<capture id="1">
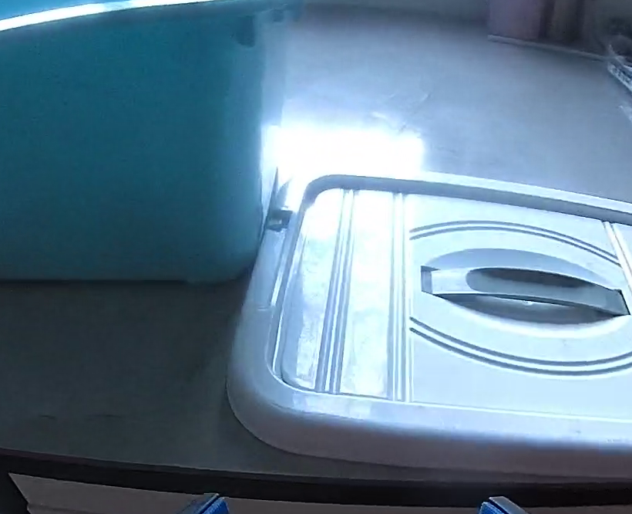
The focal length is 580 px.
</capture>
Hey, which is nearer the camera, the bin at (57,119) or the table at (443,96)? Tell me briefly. That would be the bin.
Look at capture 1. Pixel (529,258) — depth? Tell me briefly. Depth: 35.7 cm.
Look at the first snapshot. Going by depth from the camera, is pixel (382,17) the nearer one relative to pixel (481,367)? no
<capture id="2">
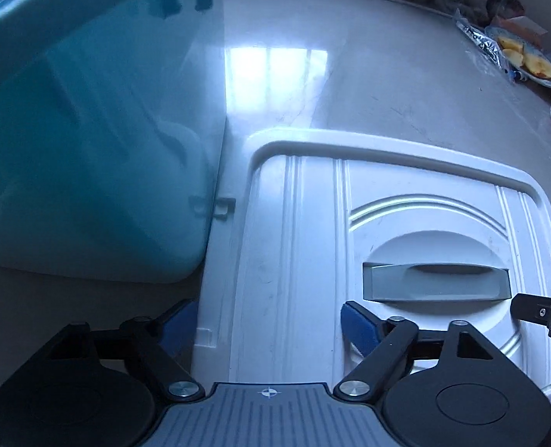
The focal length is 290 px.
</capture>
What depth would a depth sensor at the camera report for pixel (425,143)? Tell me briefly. Estimated at 23.8 cm.
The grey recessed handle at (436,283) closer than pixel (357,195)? yes
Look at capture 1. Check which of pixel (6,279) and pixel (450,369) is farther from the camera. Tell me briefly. Pixel (6,279), it's more distant.
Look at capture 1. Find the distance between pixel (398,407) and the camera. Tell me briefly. Estimated at 25.6 cm.
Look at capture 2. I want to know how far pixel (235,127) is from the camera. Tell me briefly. 23.7 cm.
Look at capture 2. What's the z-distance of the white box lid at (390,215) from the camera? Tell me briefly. I'd say 18.8 cm.
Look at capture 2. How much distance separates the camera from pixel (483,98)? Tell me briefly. Roughly 29.1 cm from the viewpoint.
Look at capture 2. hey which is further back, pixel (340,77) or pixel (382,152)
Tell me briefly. Pixel (340,77) is further away.
